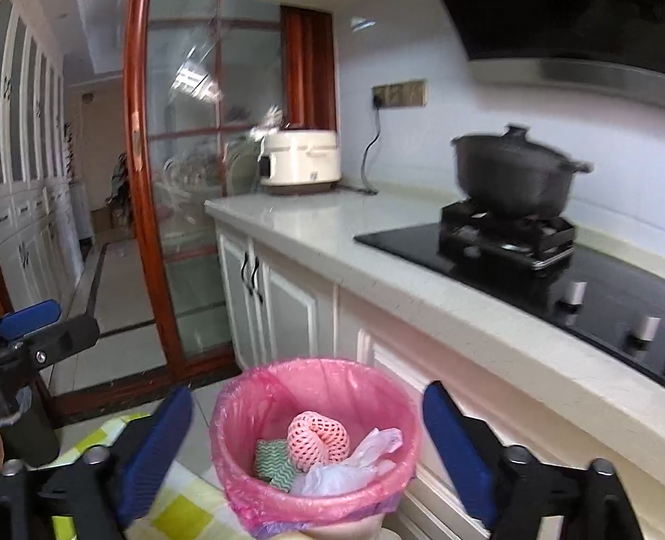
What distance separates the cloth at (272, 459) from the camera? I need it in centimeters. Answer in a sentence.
By my estimate, the cloth at (272, 459) is 41.3 centimeters from the camera.

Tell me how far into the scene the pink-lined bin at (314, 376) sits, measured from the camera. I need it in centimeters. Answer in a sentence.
The pink-lined bin at (314, 376) is at a depth of 46.1 centimeters.

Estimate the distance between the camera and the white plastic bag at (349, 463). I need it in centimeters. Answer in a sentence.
The white plastic bag at (349, 463) is at a depth of 34.1 centimeters.

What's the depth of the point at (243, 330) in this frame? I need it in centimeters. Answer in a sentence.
The point at (243, 330) is at a depth of 111.4 centimeters.

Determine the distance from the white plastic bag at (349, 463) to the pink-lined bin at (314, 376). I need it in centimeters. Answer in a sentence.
The Euclidean distance from the white plastic bag at (349, 463) to the pink-lined bin at (314, 376) measures 14.8 centimeters.

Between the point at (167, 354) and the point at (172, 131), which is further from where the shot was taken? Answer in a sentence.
Looking at the point at (172, 131) and the point at (167, 354), the one further back is the point at (167, 354).

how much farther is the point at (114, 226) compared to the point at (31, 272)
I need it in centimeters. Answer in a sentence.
The difference in camera distance, the point at (114, 226) minus the point at (31, 272), is 320.3 centimeters.

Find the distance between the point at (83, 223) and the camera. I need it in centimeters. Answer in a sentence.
The point at (83, 223) has a depth from the camera of 371.2 centimeters.

